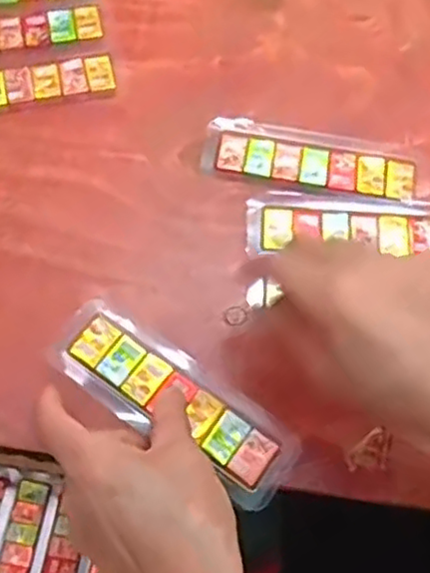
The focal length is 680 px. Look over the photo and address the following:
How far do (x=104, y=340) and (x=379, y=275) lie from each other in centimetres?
14.9

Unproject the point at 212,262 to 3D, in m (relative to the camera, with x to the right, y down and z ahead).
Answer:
(-0.002, -0.014, 0.403)

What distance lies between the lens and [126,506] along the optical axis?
0.28m

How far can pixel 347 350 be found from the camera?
0.29 m

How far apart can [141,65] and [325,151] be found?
135 mm

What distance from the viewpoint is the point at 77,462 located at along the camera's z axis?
296 millimetres

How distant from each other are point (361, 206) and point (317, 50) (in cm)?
12.4

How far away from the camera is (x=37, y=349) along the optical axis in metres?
0.37

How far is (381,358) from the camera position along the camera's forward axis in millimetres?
288

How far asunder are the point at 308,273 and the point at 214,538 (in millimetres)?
121

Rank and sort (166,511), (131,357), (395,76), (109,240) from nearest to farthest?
(166,511), (131,357), (109,240), (395,76)

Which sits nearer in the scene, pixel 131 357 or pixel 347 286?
pixel 347 286

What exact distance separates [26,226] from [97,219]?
0.138 ft

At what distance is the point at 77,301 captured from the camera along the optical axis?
0.39 metres

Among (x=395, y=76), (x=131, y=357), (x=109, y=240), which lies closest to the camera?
(x=131, y=357)

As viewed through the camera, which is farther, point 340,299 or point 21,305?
point 21,305

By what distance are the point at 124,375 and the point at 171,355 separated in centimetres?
2.7

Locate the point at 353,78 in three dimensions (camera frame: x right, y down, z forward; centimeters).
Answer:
(9.1, -13.7, 45.8)

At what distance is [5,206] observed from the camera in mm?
406

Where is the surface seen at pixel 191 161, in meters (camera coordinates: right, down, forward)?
(-0.015, -0.078, 0.425)

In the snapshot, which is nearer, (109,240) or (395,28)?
(109,240)

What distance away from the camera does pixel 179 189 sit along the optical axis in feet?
1.38

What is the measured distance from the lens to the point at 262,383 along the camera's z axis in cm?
37.7
